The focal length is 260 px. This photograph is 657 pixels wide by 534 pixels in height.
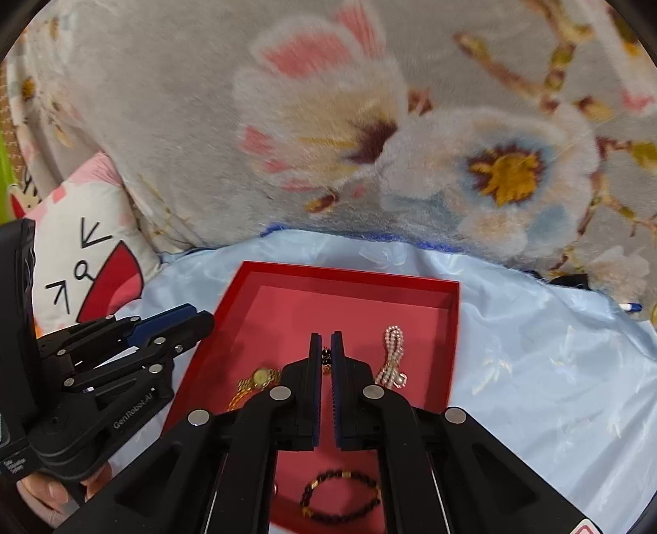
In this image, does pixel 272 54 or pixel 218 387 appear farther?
pixel 218 387

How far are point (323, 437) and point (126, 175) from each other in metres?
0.509

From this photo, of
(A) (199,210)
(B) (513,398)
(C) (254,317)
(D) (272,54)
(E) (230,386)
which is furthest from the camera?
(A) (199,210)

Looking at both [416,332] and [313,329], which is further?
[313,329]

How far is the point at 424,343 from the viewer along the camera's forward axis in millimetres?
235

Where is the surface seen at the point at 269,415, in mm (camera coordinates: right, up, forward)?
(-17, -42, 65)

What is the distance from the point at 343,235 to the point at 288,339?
0.433 ft

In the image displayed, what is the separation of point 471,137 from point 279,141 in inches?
6.72

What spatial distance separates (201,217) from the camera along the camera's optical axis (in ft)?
1.239

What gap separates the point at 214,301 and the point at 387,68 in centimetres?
34.6

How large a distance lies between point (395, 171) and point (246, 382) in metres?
0.259

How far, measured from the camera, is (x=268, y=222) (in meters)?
0.362

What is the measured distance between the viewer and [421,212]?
255mm

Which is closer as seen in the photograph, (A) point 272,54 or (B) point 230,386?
(A) point 272,54

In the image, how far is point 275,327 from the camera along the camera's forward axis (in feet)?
0.954

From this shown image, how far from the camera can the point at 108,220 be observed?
1.218ft

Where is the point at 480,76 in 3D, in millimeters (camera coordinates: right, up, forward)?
(102, 130, 120)

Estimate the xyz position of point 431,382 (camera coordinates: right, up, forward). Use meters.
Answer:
(0.094, -0.105, 0.209)

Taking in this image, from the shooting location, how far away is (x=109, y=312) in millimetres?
373

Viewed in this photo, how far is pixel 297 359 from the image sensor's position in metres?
0.259

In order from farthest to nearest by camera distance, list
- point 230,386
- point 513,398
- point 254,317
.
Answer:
point 254,317, point 230,386, point 513,398

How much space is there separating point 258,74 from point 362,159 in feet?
0.394

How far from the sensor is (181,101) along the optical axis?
0.205 m
